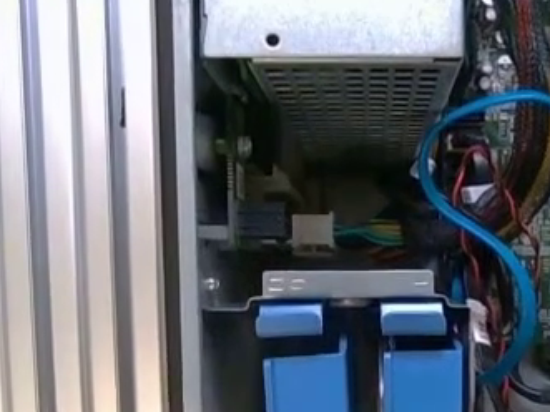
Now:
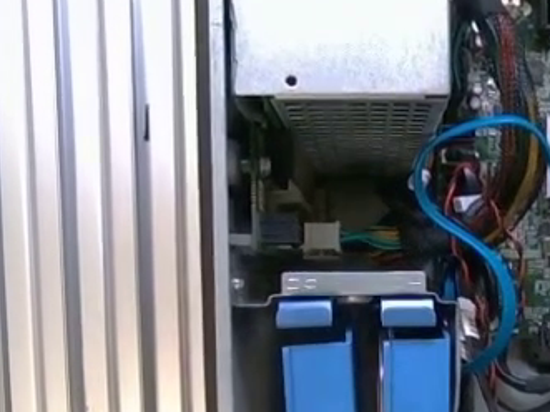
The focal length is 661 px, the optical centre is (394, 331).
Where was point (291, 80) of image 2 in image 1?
[272, 39]
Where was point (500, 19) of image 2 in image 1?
out of view
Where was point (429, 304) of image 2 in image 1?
[438, 309]
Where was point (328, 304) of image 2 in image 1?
[317, 309]
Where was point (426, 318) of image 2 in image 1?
[434, 325]
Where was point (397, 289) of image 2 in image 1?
[401, 291]
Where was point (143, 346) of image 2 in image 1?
[120, 352]
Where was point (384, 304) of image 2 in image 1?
[385, 309]
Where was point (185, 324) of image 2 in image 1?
[165, 328]
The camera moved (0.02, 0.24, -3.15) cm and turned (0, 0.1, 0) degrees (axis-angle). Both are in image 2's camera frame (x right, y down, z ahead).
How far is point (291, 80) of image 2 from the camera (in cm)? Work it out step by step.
In image 1: (272, 39)
Lens distortion: small
Without the rotation = (272, 39) rotated by (0, -0.1, 0) degrees = (271, 39)
Disparity in y = 39 − 80 = -41 px
Pixels from centre = 39 − 331 = -292 px
Depth = (focal length × move down − pixels from centre × move ahead) ÷ disparity = (661 × 0.24 − (-292) × (-3.15)) ÷ (-41) = (158.64 − 919.8) ÷ (-41) = -761.16 ÷ (-41) = 18.6 cm
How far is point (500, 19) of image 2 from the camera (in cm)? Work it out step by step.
In image 1: out of view, so can't triangulate
Depth ≈ 26.2 cm
